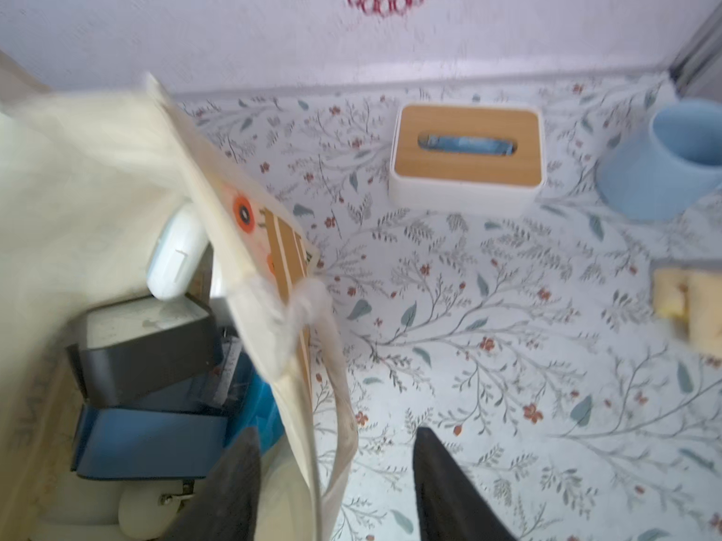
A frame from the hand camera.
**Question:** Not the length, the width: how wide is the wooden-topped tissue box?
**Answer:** around 17.8 centimeters

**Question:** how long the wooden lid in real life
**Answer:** around 16.9 centimeters

